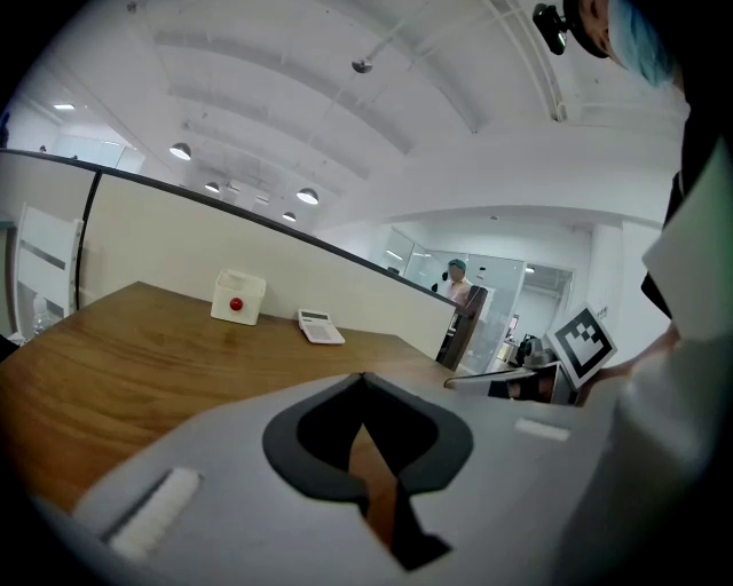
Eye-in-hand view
Depth estimate for the surface at x=409, y=156, please.
1. 2.89 m
2. 10.08 m
3. 5.40 m
4. 18.80 m
1.
Along the viewing direction, how far away is the surface at x=351, y=357?
1. 0.44 m
2. 0.90 m
3. 1.29 m
4. 0.63 m
1.
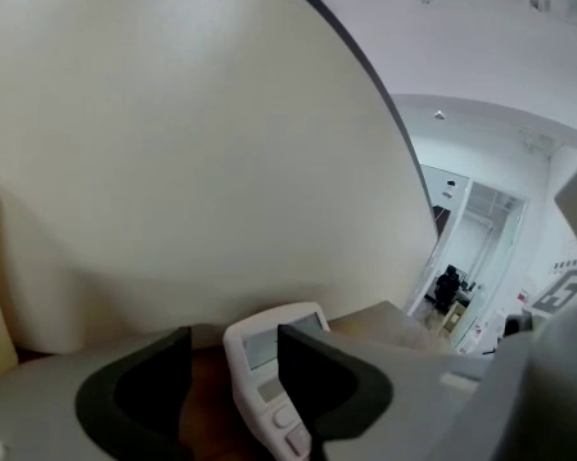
Depth estimate for the surface at x=68, y=227, please.
1. 0.05 m
2. 0.02 m
1.
Along the viewing direction, how far away is the surface at x=260, y=157?
1. 0.10 m
2. 0.06 m
3. 0.03 m
4. 0.17 m
1.
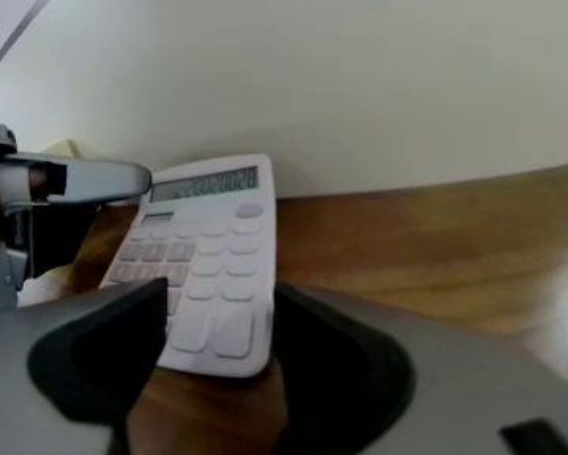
Depth estimate for the surface at x=152, y=41, please.
1. 0.20 m
2. 0.13 m
3. 0.05 m
4. 0.08 m
2.
Along the viewing direction, how far away is the surface at x=330, y=269?
1. 0.16 m
2. 0.30 m
1.
